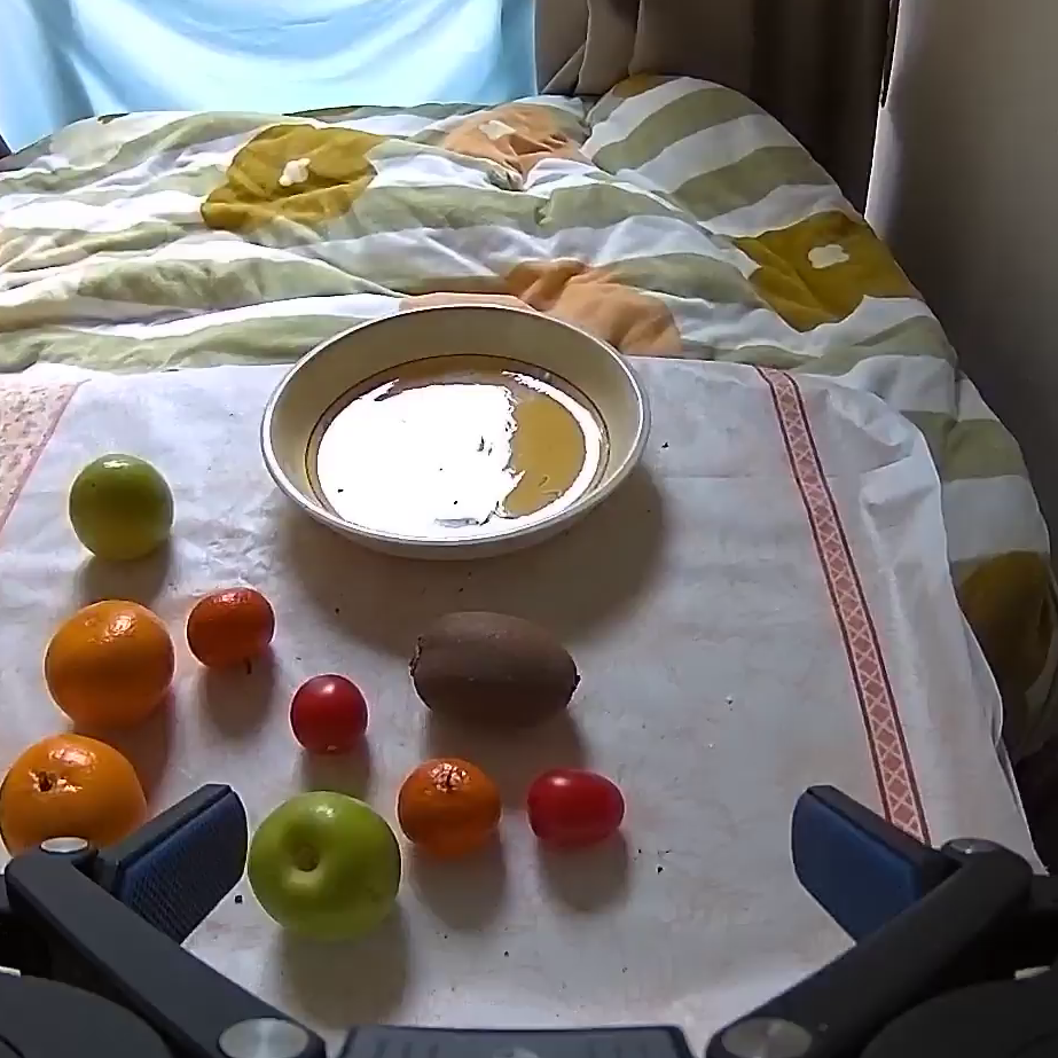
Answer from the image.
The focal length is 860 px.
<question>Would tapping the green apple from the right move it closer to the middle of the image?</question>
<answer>no</answer>
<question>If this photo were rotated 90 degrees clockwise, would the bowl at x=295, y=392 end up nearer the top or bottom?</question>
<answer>top</answer>
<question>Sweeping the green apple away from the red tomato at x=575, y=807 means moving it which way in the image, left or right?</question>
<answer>left</answer>
